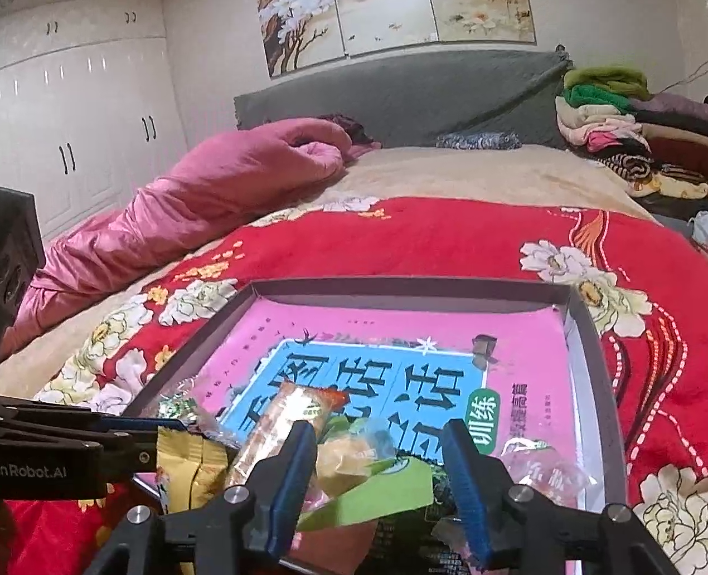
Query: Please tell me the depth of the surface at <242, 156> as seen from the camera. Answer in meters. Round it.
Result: Approximately 0.75m.
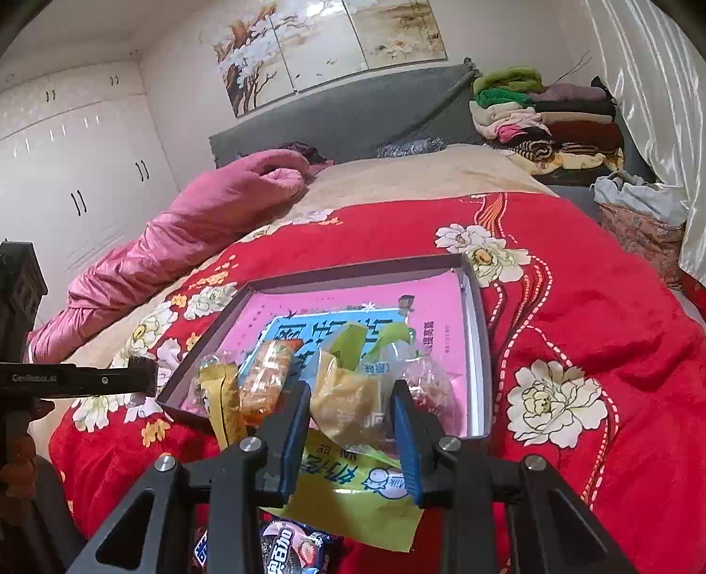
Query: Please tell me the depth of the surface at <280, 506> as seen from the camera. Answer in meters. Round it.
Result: Approximately 0.06m.
